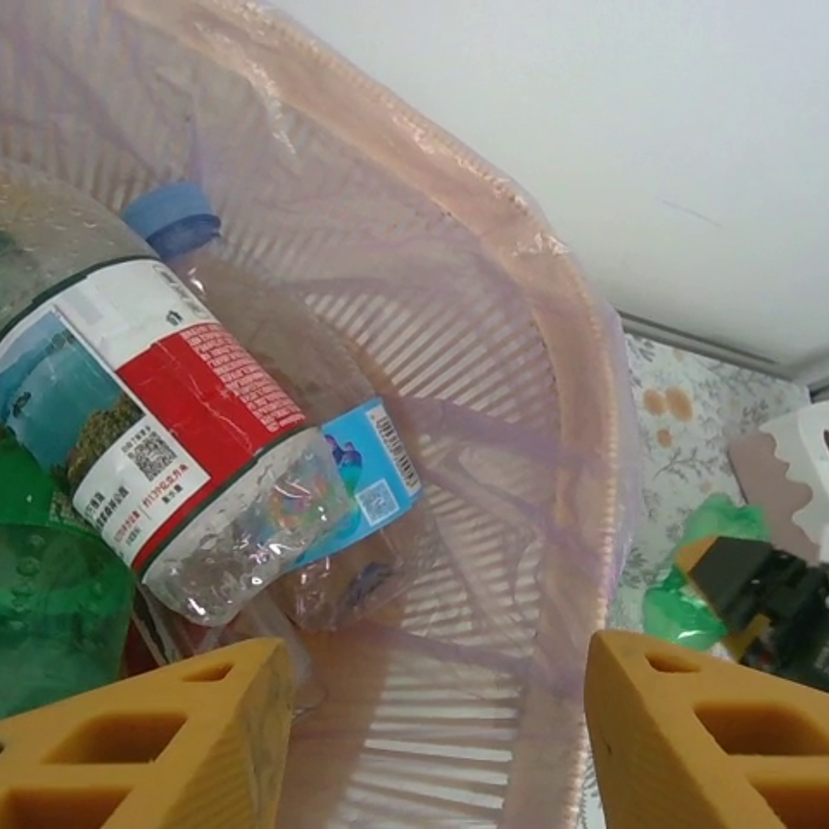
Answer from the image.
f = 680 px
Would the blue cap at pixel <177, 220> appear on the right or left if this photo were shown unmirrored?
left
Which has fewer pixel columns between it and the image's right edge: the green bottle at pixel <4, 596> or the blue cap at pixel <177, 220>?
the blue cap
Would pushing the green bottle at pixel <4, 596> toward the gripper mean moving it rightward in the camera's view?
yes
